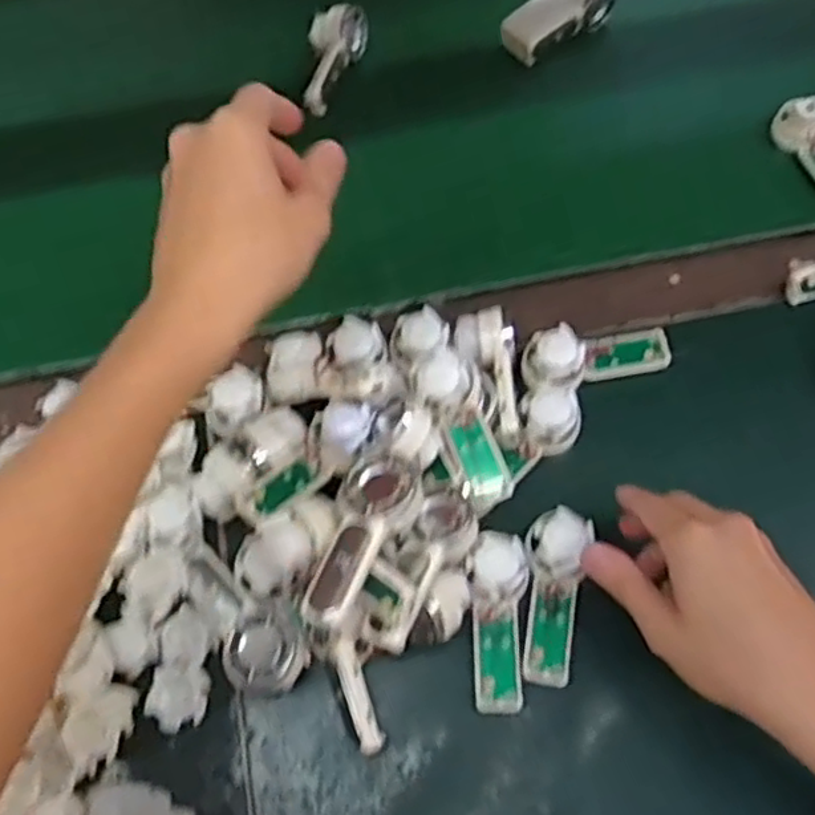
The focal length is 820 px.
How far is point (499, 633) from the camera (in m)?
0.44
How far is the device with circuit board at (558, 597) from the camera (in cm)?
45.7
